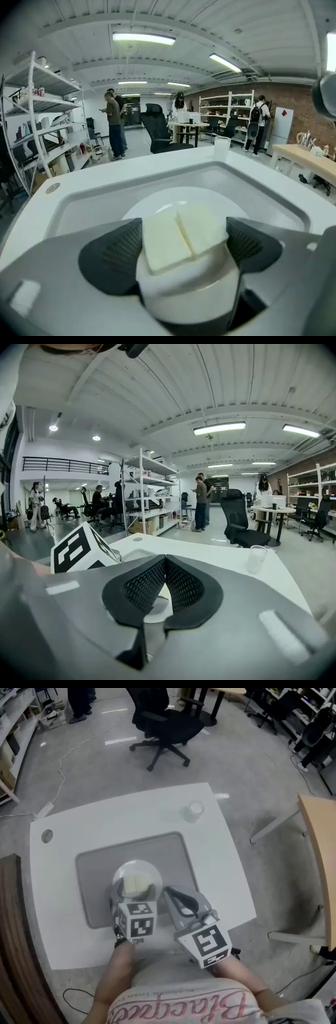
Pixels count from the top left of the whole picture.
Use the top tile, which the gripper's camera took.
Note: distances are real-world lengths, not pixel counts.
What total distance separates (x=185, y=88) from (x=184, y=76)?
1.156 metres

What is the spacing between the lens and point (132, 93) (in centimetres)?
387.6

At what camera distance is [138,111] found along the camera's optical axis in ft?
13.962

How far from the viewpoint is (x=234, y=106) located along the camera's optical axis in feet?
7.047

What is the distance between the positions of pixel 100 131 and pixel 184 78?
12.469 ft

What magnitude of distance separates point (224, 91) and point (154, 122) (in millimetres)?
3201

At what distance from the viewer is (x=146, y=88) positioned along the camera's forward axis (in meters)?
3.859

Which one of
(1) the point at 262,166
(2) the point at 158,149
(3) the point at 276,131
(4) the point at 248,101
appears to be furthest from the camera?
(4) the point at 248,101

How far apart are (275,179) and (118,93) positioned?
5.391m

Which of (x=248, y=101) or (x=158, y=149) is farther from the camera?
(x=248, y=101)

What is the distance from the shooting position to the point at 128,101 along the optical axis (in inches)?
157.34

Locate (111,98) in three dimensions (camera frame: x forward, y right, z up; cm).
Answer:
(147.0, -98.1, 113.3)

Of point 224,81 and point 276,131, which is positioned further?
point 224,81

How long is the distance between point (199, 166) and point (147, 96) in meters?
5.010

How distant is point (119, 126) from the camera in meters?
1.728

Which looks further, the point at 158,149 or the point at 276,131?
the point at 276,131

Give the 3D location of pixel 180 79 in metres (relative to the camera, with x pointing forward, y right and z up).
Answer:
(3.158, 0.335, 3.279)

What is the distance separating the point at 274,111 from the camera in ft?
4.631

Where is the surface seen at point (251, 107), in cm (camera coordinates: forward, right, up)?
(173.6, 188.8, 146.3)

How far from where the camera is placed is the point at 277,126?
1314mm

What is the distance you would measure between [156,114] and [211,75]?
2754 mm

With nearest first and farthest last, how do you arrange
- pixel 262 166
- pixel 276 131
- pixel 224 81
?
pixel 262 166, pixel 276 131, pixel 224 81

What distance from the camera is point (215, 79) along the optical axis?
2349 millimetres
